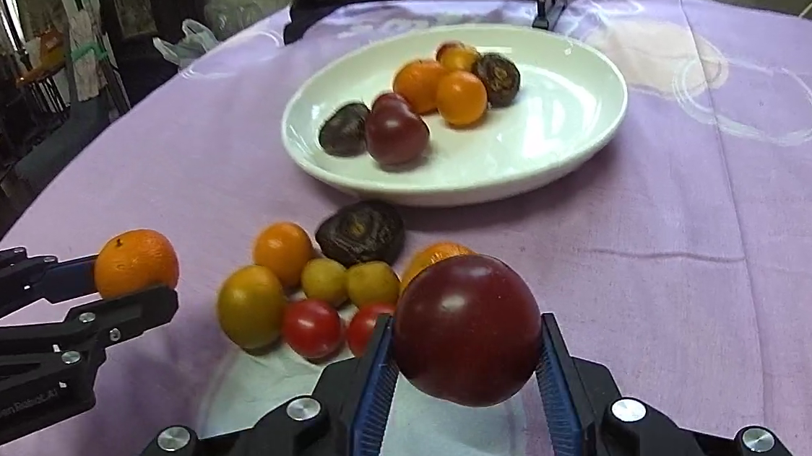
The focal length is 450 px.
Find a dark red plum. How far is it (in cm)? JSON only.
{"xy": [467, 330], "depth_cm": 9.5}
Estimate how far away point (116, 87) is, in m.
1.408
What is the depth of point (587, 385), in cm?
8.5
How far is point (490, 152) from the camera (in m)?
0.295
